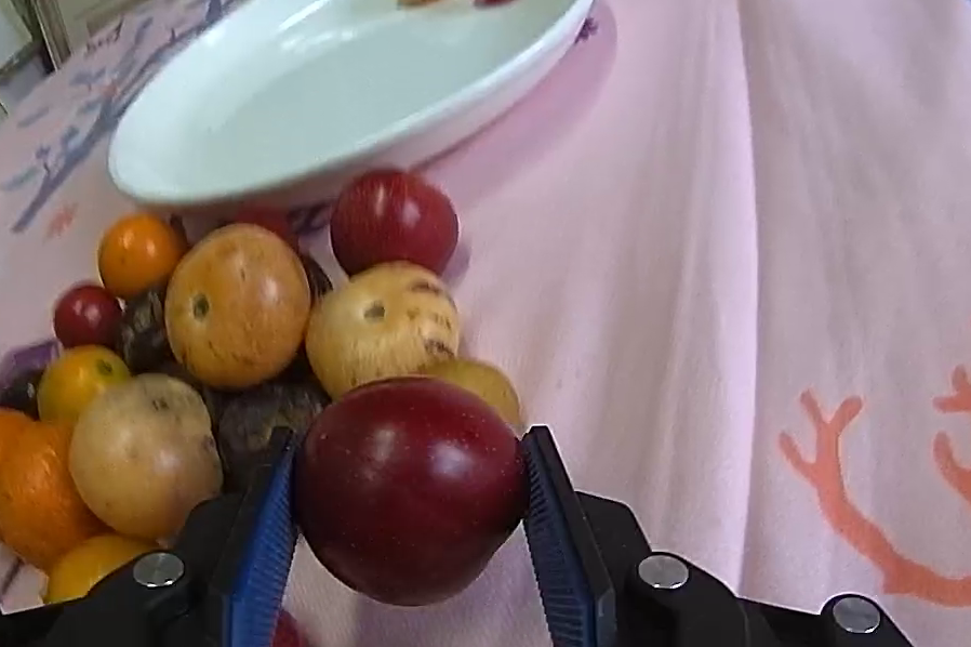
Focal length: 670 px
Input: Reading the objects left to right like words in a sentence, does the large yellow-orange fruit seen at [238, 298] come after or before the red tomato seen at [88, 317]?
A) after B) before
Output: A
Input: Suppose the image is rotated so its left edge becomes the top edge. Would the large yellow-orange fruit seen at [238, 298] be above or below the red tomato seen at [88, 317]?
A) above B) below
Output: B
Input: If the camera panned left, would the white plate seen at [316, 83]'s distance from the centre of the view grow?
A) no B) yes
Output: A
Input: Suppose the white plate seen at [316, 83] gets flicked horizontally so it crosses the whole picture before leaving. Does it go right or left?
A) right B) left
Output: A
